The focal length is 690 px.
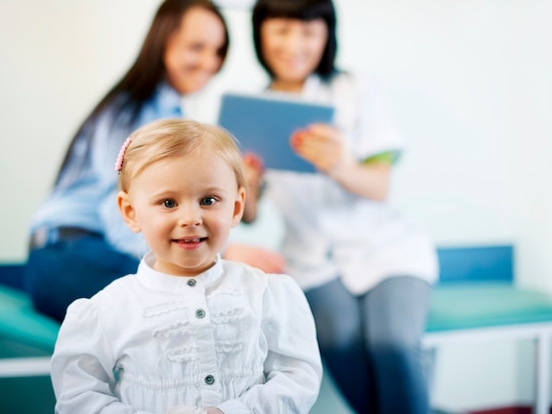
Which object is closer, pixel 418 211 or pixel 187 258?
pixel 187 258

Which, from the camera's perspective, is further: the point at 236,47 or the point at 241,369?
the point at 236,47

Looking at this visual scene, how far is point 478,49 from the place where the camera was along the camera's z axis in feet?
5.46

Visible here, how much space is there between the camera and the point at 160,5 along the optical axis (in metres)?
1.44

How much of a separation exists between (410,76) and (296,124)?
1.34 feet

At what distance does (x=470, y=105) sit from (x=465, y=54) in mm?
123

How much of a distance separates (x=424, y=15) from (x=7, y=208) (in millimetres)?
1027

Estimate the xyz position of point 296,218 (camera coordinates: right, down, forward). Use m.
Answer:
(0.04, 0.03, 1.52)

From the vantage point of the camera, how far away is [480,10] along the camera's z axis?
1648 millimetres

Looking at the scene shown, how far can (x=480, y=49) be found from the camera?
167cm

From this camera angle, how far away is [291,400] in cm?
83

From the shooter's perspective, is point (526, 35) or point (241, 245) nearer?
point (241, 245)

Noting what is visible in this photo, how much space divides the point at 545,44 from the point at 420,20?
0.95 feet

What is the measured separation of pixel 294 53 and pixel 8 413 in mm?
897

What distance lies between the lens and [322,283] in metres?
1.43

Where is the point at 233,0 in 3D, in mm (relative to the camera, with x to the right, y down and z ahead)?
(-90, -441, 1473)

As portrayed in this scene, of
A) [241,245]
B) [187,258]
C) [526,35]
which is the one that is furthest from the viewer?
[526,35]

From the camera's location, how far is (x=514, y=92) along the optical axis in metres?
1.67

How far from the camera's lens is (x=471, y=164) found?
5.54 ft

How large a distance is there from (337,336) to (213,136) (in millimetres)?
612

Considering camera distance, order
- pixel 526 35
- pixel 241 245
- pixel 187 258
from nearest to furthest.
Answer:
1. pixel 187 258
2. pixel 241 245
3. pixel 526 35

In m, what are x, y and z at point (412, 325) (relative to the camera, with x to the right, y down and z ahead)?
(0.26, 0.23, 1.33)

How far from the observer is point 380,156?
4.97 feet
